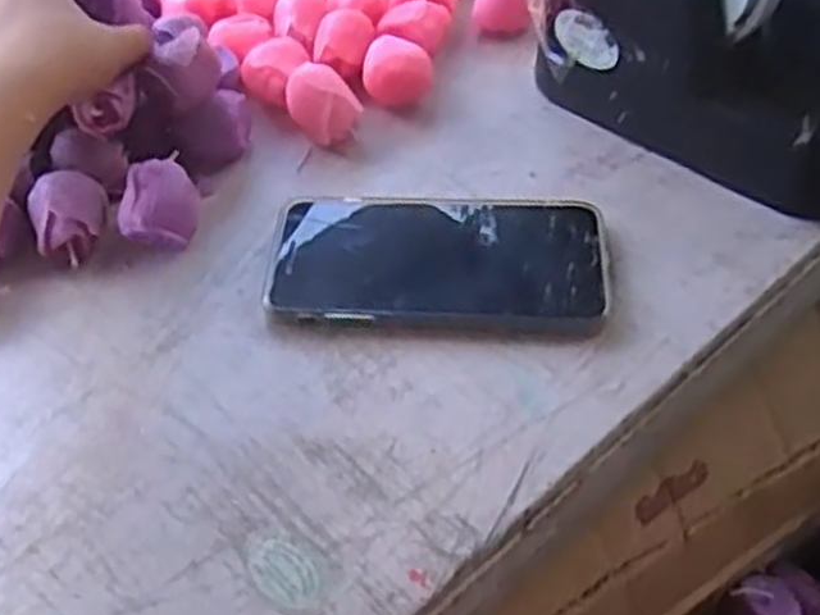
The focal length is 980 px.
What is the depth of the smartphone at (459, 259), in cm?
47.0
